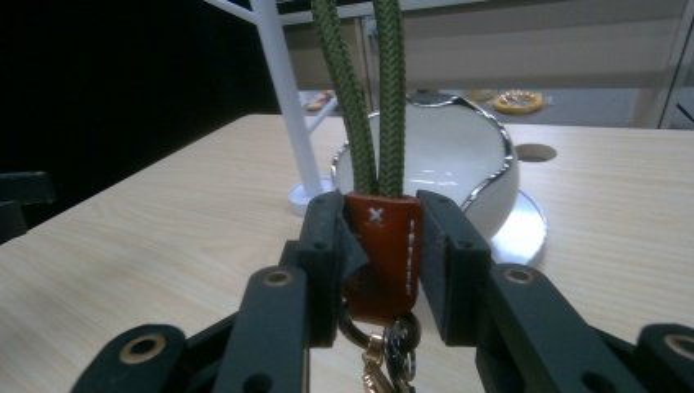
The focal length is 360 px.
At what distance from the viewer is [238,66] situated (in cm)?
125.2

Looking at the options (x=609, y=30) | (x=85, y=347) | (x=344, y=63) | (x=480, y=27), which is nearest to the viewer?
(x=344, y=63)

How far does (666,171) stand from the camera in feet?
1.12

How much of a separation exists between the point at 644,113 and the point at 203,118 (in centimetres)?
169.4

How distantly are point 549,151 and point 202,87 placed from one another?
108.1 cm

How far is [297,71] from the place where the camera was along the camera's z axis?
194.4cm

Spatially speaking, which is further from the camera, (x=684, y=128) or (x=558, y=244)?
(x=684, y=128)

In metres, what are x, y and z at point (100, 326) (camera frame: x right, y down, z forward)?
(-0.201, 0.107, 0.289)

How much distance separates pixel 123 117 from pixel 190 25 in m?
0.36

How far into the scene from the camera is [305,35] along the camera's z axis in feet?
5.91

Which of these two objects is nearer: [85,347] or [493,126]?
[493,126]

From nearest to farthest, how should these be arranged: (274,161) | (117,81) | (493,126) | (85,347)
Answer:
(493,126), (85,347), (274,161), (117,81)

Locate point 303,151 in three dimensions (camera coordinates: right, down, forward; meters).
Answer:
(-0.043, -0.045, 0.360)

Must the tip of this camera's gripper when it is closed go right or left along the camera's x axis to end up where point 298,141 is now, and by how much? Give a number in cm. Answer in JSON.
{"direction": "left", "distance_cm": 5.6}

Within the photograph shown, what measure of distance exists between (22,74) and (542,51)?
5.386 ft

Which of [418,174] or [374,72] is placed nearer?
[418,174]

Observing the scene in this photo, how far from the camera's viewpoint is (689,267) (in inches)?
9.62

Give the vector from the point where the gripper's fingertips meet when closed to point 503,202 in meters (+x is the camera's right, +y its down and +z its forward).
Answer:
(0.090, -0.003, 0.111)

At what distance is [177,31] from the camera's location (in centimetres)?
107.3

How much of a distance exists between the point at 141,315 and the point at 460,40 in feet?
5.12

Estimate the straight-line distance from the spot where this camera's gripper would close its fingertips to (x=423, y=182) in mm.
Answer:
200

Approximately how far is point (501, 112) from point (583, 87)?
2.346ft

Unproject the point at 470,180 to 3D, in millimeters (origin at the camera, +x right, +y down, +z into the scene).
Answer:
(98, -12, 282)

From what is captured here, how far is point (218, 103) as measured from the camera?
122.6 cm

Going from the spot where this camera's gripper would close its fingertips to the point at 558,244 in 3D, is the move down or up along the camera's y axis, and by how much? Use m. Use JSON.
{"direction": "down", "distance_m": 0.032}

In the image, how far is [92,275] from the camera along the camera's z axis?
35.0 cm

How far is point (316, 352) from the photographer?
23.5 cm
